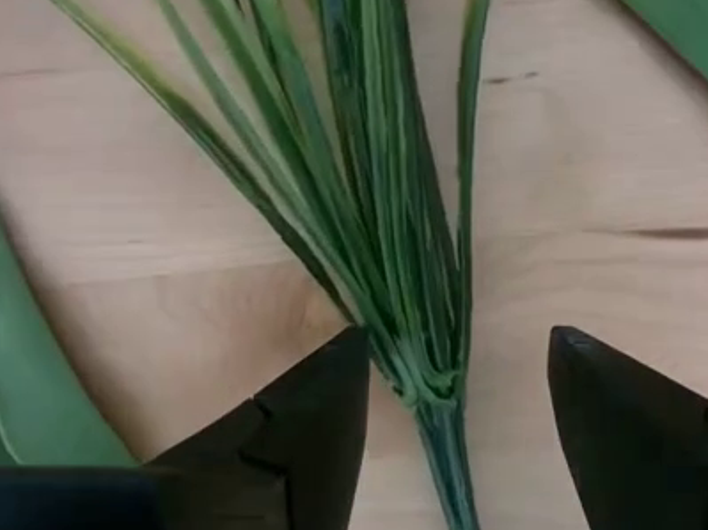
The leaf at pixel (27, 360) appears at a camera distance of 12.9 centimeters.
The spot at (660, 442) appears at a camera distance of 6.3 centimeters.
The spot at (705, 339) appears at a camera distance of 12.3 centimeters.
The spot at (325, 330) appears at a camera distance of 13.0 centimeters.
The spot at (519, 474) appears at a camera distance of 12.9 centimeters.
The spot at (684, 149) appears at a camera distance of 12.0 centimeters.
